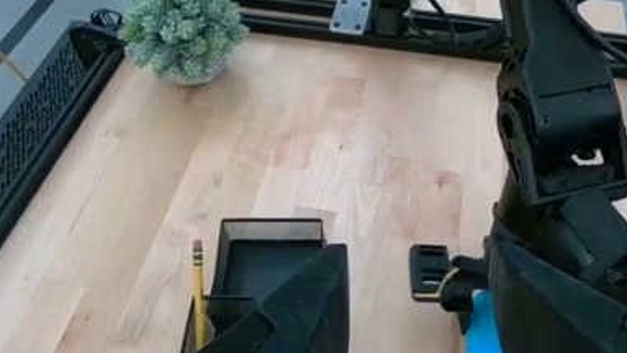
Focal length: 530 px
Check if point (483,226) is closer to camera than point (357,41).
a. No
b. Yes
b

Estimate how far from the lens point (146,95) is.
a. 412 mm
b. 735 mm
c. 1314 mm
b

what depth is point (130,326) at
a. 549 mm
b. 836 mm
a

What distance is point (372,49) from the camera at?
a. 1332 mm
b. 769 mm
b

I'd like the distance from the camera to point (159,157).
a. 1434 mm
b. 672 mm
b

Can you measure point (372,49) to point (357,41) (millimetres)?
25 mm

